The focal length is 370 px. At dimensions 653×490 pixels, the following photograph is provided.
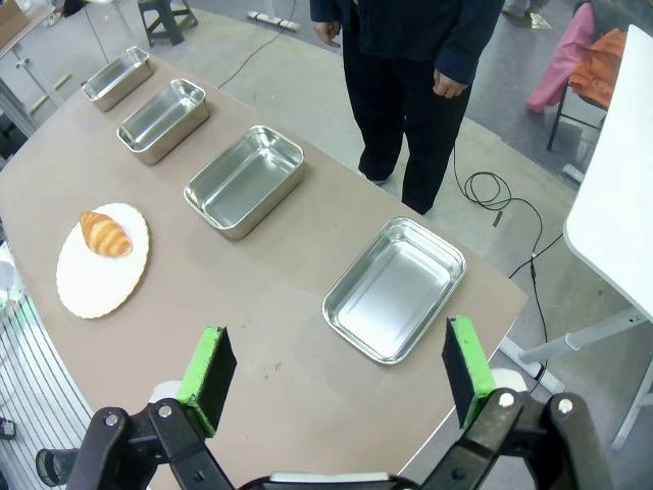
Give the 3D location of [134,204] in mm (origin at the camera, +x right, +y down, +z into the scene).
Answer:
(-366, -91, 632)

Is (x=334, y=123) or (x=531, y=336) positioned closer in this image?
(x=531, y=336)

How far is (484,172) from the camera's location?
5.354ft

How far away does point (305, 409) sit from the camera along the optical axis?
0.464 meters

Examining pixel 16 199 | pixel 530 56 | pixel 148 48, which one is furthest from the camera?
pixel 148 48

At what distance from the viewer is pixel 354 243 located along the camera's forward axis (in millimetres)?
554

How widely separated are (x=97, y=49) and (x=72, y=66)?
265mm

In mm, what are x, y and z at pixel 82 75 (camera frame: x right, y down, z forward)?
(-1989, -1441, 2279)

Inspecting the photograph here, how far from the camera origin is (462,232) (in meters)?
1.519

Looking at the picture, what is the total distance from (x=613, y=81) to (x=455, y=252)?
150.1cm

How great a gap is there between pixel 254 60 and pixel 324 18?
148.5 cm

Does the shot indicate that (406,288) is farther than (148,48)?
No

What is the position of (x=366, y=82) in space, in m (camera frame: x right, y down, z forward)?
(0.118, -0.505, 1.013)

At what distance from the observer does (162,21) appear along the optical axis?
82.72 inches

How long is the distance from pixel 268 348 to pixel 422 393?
0.726ft

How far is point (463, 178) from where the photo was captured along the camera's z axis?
1.629 meters

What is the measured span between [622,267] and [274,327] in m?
0.593

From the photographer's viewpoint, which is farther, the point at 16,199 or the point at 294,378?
the point at 16,199

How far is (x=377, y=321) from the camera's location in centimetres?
50.7

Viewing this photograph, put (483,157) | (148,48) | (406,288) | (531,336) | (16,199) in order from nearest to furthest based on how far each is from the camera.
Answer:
(406,288) → (16,199) → (531,336) → (483,157) → (148,48)

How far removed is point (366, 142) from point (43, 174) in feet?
3.631

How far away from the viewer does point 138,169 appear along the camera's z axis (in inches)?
26.24

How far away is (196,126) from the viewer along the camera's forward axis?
2.236 ft
